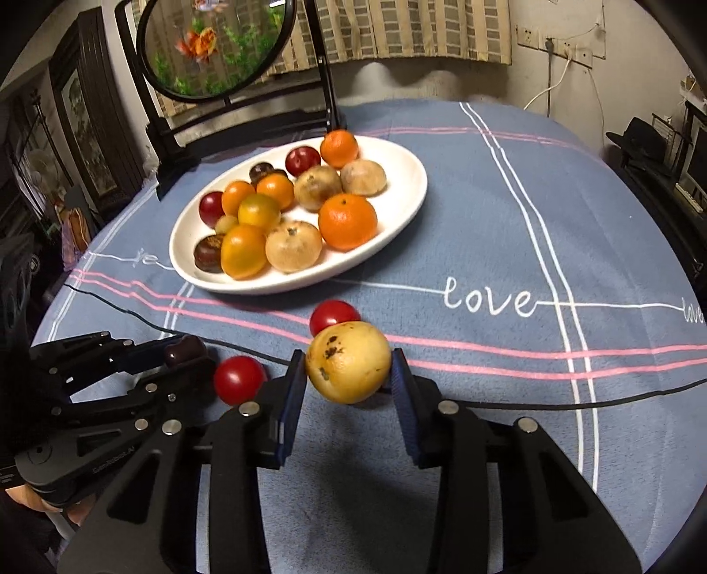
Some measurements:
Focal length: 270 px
The speckled yellow round fruit at (347, 359) needs to end up where the white oval plate at (398, 192) is; how far left/right, up/down and forward/back should it go by the camera's axes? Answer in inches.
right by 1.8in, then up by 4.6in, then forward by 5.4in

Looking at this image, is the red tomato at (239, 377) placed to the right or the left of the white oval plate at (398, 192)?
left

Do you think the speckled yellow round fruit at (347, 359) is too wide for the gripper fingers if they open to 0.6in? Yes or no?
yes

Measured from the camera, is the blue cloth at (529, 272) farther or closer than the speckled yellow round fruit at (347, 359)?
farther

For a robot that picked up the blue cloth at (529, 272), which way would it carry it to reach the speckled yellow round fruit at (347, 359), left or right in the frame?
left

If the blue cloth at (529, 272) stays put, which way does the brown fruit at (320, 182) go to reach it, right or left?
right

Okay, so there's the red tomato at (239, 377). Is the brown fruit at (320, 182) farther from the camera than that, or closer?
farther

